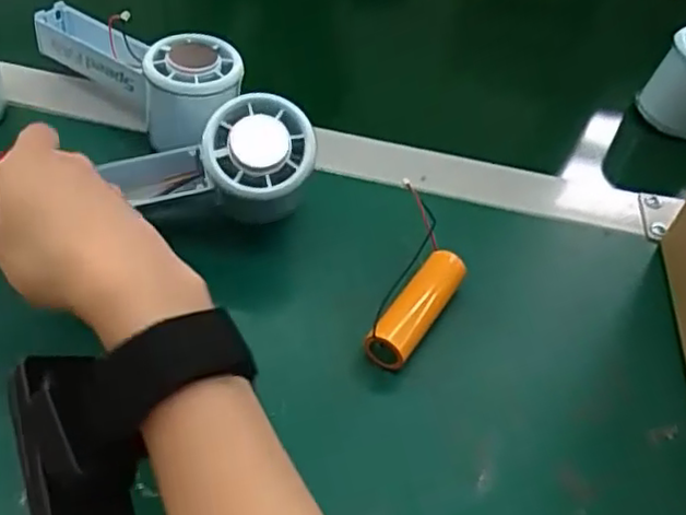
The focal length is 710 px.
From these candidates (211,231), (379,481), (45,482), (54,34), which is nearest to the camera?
(45,482)

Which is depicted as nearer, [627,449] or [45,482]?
[45,482]

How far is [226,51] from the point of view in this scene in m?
0.415

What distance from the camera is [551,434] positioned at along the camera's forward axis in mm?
355

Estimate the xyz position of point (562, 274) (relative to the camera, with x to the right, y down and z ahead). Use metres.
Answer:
(0.123, 0.009, 0.424)

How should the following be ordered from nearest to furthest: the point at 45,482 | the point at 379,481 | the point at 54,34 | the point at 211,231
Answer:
the point at 45,482 < the point at 379,481 < the point at 211,231 < the point at 54,34

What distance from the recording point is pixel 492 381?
0.370m

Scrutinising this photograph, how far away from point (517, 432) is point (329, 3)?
97.9 cm

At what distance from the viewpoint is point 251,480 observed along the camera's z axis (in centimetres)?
22.4

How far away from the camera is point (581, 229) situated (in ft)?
1.474

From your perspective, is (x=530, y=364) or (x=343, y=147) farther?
(x=343, y=147)

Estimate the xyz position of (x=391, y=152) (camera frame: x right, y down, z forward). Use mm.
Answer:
(31, -69, 472)

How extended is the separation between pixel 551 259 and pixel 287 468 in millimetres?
250

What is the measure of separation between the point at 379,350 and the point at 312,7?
939 mm

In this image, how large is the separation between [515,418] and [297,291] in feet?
0.405

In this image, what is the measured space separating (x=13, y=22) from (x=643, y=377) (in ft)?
2.970

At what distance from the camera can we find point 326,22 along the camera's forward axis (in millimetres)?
1220

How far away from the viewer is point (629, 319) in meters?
0.409

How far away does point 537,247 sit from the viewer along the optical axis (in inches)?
17.17

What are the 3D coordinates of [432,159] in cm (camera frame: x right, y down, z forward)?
(5.6, -6.4, 47.1)

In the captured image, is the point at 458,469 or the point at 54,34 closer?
the point at 458,469

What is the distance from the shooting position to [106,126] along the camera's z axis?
0.446m

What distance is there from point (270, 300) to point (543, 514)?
161mm
